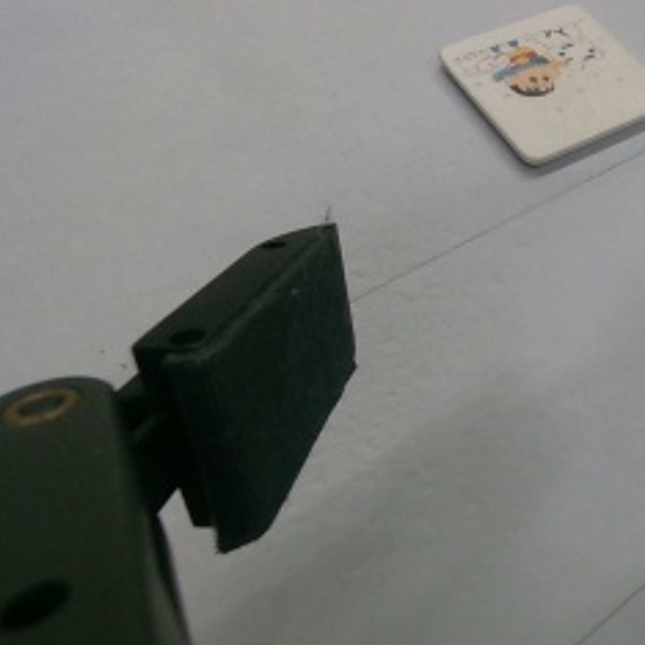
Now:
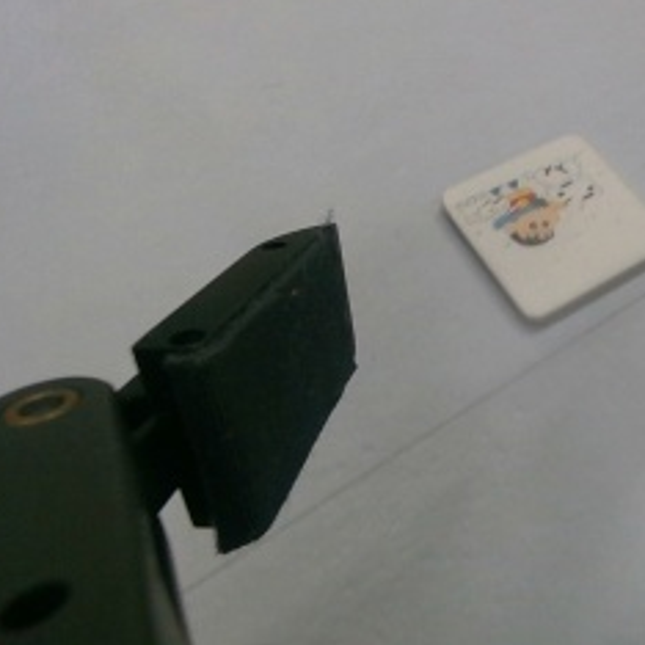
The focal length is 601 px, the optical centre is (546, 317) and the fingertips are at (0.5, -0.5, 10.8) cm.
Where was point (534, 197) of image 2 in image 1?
[535, 55]
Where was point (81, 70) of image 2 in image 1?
out of view
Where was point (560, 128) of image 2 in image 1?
[560, 0]
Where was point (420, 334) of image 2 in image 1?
[416, 175]
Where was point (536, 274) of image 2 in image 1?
[536, 122]
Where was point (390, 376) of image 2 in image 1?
[384, 211]
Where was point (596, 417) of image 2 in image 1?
[598, 254]
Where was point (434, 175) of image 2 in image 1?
[431, 35]
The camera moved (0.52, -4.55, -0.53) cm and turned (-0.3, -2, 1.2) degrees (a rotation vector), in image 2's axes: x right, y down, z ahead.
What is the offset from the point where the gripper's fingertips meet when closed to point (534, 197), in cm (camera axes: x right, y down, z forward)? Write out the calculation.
Match in image 1: (535, 55)
Lens distortion: small
Without the rotation = (535, 55) rotated by (0.3, 2, -1.2) degrees = (550, 51)
Parallax in y = 51 - 197 = -146 px
Pixels from centre = 51 - 317 = -266 px
Depth = (focal length × move down - pixels from centre × move ahead) / parallax = (601 × (-4.55) - (-266) × (-0.53)) / (-146) = (-2734.55 - 140.98) / (-146) = -2875.53 / (-146) = 19.7 cm
Right of the camera = (x - centre x) × depth / focal length = (534 - 546) × 19.7 / 601 = -0.4 cm
Down from the camera = (y - centre y) × depth / focal length = (197 - 317) × 19.7 / 601 = -3.9 cm
Offset = (right, down, depth) - fingertips = (-0.4, -3.9, 19.7) - (0.5, -0.5, 10.8) = (-0.9, -3.4, 8.9) cm
Between the fingers? no
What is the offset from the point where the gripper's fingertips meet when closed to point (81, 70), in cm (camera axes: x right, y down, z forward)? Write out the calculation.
Match in image 1: out of view, so can't triangulate
Depth ≈ 22.0 cm
Right of the camera ≈ -17.2 cm
Down from the camera ≈ -9.2 cm
Offset = (right, down, depth) - fingertips = (-17.2, -9.2, 22.0) - (0.5, -0.5, 10.8) = (-17.7, -8.7, 11.2) cm
Between the fingers? no
